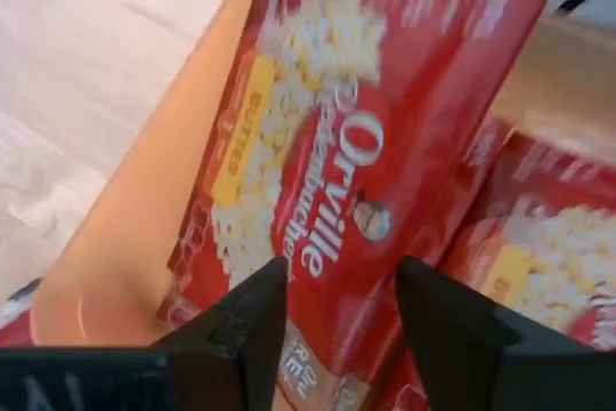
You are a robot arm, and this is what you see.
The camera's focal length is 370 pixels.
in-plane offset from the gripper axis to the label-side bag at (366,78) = 0.7 centimeters to the right, then 5.3 centimeters up
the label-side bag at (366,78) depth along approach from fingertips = 1.4 centimeters
